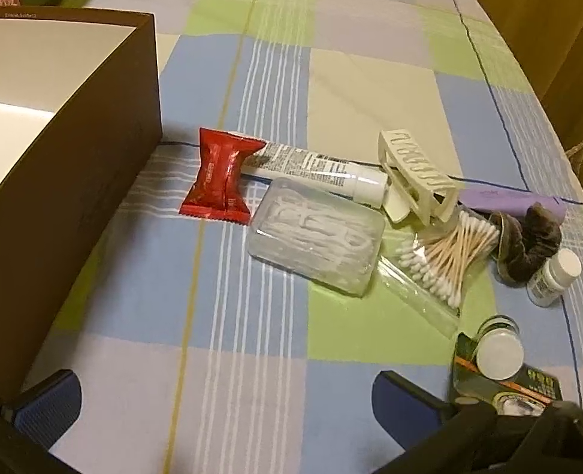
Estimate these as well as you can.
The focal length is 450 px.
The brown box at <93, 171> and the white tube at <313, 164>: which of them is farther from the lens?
The white tube.
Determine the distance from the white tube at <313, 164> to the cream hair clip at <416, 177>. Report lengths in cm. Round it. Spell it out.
Eight centimetres.
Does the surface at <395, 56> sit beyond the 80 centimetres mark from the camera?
No.
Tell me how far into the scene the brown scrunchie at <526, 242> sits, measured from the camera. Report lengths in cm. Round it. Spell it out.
Thirty-two centimetres.
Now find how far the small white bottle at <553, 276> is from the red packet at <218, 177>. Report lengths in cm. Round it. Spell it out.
Twenty-six centimetres.
